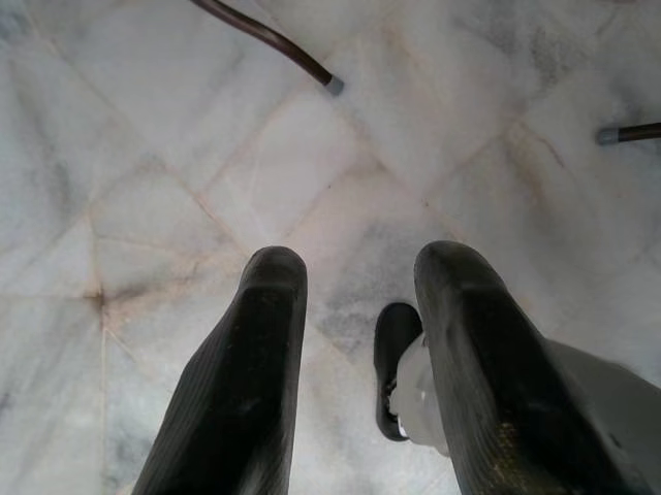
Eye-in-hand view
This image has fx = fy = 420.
The distance from the camera to the point at (378, 28) comes out to 25.3in.
Measured in 3D, the distance from the point at (353, 462) to the point at (343, 72) is 22.7in.
The distance from the camera to the point at (401, 18) comes out to 25.3in.
The scene depth at the point at (343, 72) is 25.1in.
Looking through the camera, the point at (353, 462) is about 23.6in away.
The distance between the lens and the point at (447, 192) is 24.5in.
